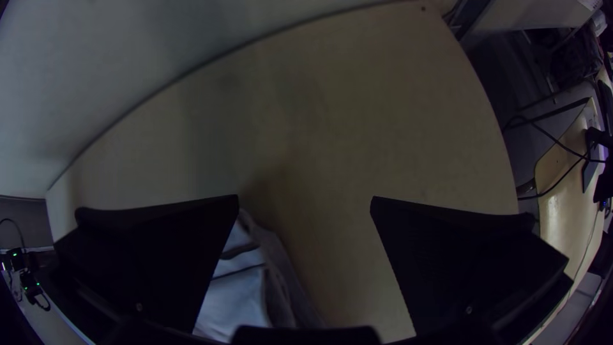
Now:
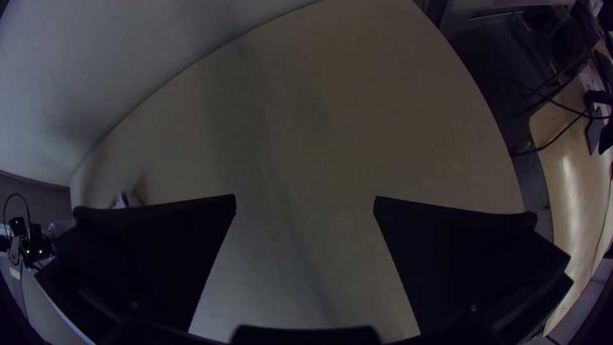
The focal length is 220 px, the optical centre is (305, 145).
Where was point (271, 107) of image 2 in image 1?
[266, 174]
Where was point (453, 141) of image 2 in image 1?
hidden
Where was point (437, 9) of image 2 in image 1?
[459, 29]
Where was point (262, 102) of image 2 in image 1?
[253, 165]
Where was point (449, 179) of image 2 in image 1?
hidden
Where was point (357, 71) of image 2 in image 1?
[382, 133]
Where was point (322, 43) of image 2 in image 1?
[337, 84]
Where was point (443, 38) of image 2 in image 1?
[482, 89]
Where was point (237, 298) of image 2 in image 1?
out of view
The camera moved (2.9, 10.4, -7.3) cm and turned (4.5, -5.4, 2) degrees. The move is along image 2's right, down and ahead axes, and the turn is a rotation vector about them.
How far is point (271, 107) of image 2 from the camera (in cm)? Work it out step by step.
Same point in image 1: (266, 174)
Lens distortion: small
Without the rotation = (266, 174) rotated by (-4.5, 5.4, -2) degrees = (288, 192)
Parallax in y = 192 − 107 = 85 px
Pixels from centre = 192 − 145 = 47 px
Depth = (focal length × move down − pixels from centre × move ahead) / parallax = (220 × 10.4 − 47 × (-7.3)) / 85 = (2288 − (-343.1)) / 85 = 2631.1 / 85 = 31.0 cm
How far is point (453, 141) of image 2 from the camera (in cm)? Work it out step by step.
Same point in image 1: hidden, so can't triangulate
Depth ≈ 23.9 cm
